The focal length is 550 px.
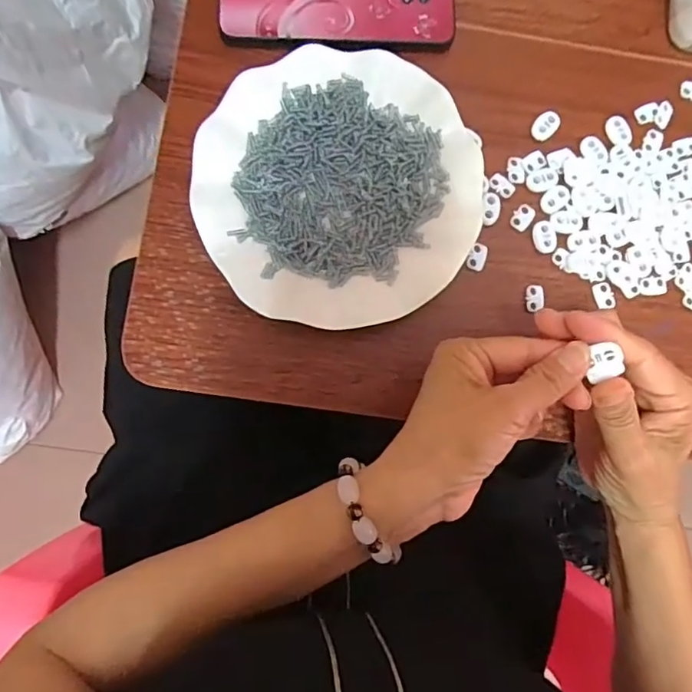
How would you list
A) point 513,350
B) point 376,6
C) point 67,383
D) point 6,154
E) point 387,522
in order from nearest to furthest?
point 387,522 → point 513,350 → point 376,6 → point 6,154 → point 67,383

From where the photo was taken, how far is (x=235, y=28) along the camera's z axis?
37.6cm

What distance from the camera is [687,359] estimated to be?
38.1 cm

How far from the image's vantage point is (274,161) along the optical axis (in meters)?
0.360

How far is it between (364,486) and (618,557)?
0.631ft

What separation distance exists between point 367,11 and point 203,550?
0.369 metres

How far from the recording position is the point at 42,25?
0.536 m

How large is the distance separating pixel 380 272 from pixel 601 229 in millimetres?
160

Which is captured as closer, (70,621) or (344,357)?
(70,621)

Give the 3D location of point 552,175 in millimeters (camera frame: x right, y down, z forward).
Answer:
(145, -120, 384)

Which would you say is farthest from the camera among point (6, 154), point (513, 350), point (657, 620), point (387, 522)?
point (6, 154)

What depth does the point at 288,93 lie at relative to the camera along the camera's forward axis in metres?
0.367

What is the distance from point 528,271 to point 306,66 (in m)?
0.207

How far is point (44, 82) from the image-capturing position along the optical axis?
1.864ft

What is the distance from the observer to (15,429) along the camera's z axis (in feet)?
2.537

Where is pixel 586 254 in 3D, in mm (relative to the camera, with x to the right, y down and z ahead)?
(167, -64, 381)

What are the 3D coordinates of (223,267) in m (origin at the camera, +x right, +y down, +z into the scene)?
(-0.077, -0.050, 0.345)

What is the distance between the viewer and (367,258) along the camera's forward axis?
36.4 centimetres

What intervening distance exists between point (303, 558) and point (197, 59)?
1.113ft

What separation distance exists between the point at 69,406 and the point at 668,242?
2.817 feet

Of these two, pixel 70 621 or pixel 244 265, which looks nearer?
pixel 70 621

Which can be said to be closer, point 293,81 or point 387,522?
point 387,522

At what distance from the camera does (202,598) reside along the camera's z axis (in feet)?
0.909
